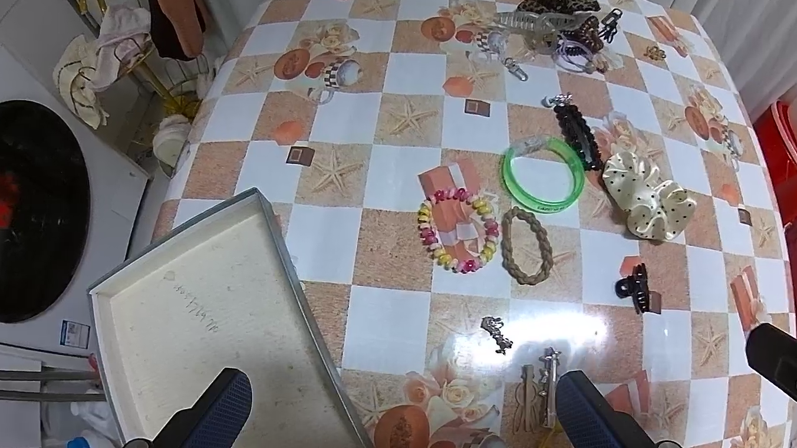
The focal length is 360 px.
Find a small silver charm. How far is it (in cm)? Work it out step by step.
Position in the image: (496, 328)
Opposite edges: (487, 316), (508, 349)
Size in the image = √((508 − 487)² + (349 − 316)²) = 39 px
True size ≈ 3.1 cm
Distance from the camera = focal length × true size ÷ size in the image = 360 × 3.1 ÷ 39 = 28.6 cm
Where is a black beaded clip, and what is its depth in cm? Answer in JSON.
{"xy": [577, 136], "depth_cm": 30.8}
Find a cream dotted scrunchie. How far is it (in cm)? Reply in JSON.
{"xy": [648, 201], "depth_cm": 25.7}
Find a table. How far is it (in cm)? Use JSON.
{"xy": [386, 141], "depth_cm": 32.2}
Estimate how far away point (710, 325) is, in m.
0.26
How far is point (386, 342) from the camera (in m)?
0.28
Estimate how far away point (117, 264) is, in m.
0.83
